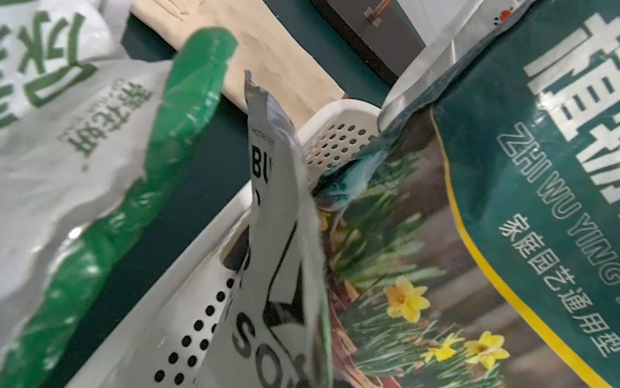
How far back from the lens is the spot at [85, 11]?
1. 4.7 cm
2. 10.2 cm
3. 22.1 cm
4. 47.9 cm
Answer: 2.
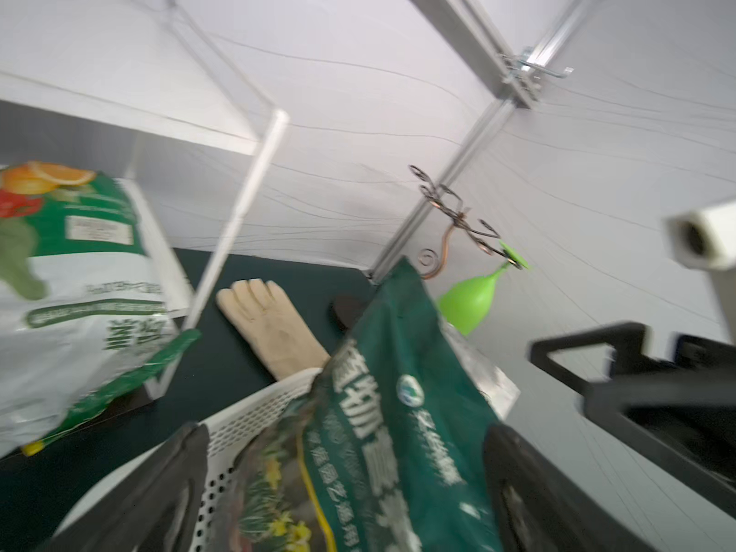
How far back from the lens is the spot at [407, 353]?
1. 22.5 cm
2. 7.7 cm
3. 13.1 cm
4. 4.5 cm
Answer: 1.
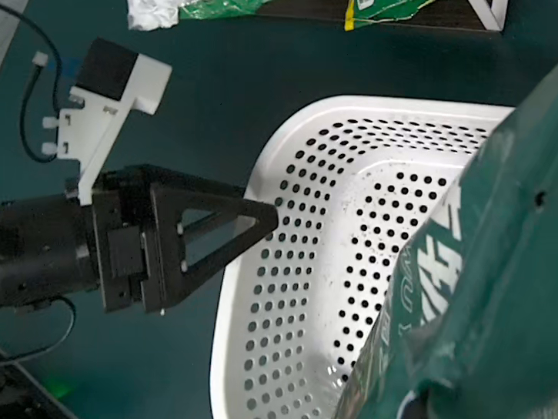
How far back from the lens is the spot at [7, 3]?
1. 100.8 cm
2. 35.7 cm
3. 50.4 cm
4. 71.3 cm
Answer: 4.
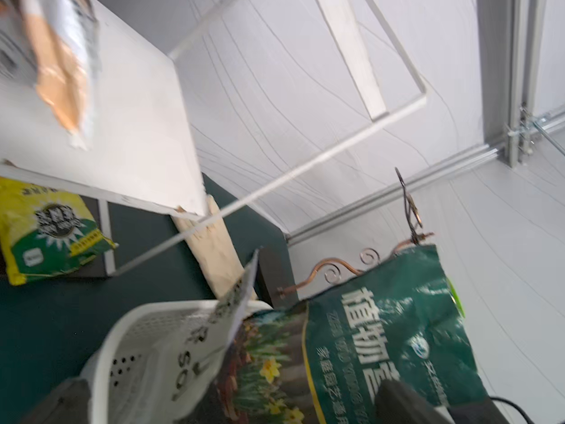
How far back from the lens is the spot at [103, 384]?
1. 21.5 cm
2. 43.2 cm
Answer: 1.
